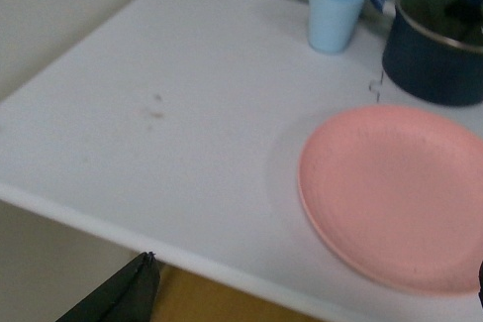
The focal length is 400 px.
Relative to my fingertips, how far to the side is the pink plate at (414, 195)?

right: 13.5 centimetres

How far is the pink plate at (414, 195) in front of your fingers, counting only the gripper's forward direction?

approx. 26.4 centimetres

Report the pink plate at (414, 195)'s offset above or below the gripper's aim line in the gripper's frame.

down: 15.5 centimetres

